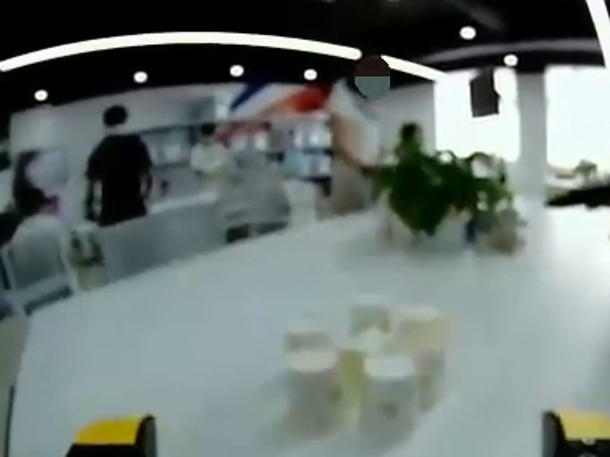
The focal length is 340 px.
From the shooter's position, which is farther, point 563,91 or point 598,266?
point 563,91

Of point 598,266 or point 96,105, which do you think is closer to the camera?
point 598,266

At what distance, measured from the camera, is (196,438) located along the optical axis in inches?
12.62

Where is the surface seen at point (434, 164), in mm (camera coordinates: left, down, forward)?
(-326, -170, 817)

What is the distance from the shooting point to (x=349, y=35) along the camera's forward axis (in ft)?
13.363

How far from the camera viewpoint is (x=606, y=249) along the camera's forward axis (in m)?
0.735

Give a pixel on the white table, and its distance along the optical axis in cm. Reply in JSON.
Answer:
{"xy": [195, 360], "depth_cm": 48.7}

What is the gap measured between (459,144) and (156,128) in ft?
14.976

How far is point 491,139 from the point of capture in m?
4.448

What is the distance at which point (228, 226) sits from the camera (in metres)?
2.850

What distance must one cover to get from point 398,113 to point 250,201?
388.8cm

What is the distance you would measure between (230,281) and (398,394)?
2.032 ft

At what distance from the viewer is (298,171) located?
213.13 inches

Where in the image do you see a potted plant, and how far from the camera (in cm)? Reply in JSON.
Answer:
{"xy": [441, 188], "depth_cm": 79.9}

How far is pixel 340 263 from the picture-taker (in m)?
0.865

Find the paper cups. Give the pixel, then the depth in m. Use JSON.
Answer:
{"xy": [373, 368], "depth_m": 0.299}

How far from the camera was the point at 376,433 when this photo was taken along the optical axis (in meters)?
0.302

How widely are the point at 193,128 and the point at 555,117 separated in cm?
526.6

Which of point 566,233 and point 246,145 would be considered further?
point 246,145

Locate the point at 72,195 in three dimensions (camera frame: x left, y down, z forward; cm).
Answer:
(214.6, -38.0, 258.3)
